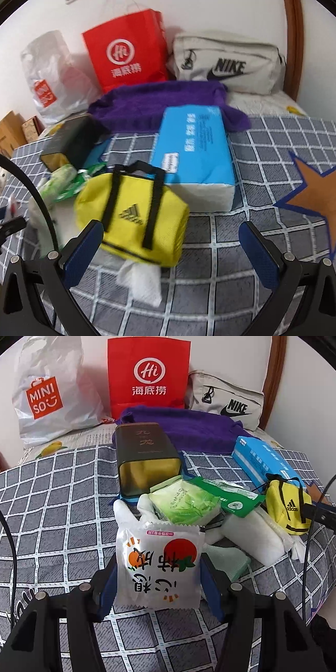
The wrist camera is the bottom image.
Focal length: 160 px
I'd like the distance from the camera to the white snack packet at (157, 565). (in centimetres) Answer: about 10.1 cm
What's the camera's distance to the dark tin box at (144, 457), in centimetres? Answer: about 17.8 cm
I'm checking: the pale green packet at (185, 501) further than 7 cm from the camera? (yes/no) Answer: yes
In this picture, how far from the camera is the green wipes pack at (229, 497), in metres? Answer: about 0.183 m
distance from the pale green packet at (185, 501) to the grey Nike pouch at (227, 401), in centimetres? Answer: about 46.6 cm
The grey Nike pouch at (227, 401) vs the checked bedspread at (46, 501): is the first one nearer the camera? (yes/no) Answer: no
